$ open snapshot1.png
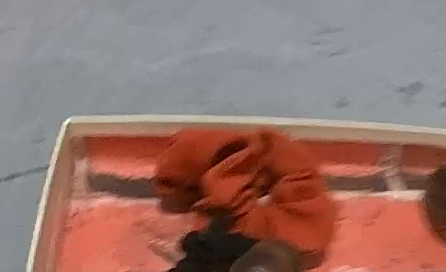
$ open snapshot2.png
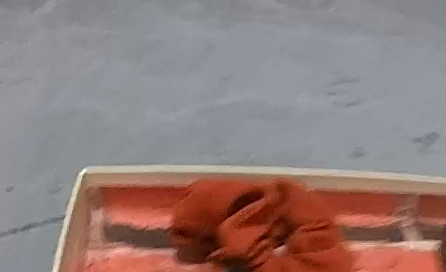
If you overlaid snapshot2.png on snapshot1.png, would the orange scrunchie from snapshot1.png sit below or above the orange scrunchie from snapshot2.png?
above
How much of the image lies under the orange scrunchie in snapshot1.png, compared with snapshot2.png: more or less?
more
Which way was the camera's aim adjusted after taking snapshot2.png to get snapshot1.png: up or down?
down
